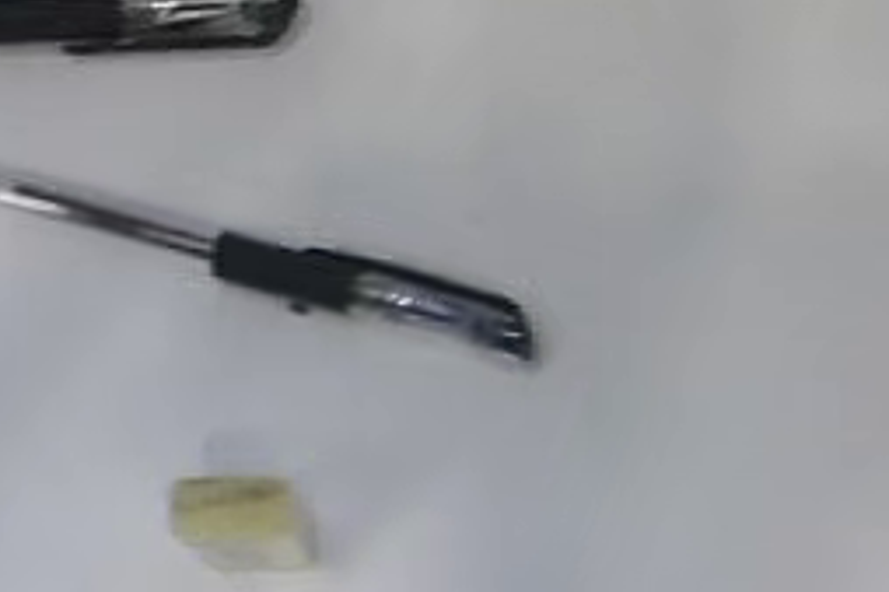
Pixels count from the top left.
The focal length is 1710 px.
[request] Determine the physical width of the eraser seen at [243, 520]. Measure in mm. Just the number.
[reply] 26
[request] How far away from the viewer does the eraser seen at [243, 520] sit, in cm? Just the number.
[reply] 31.9
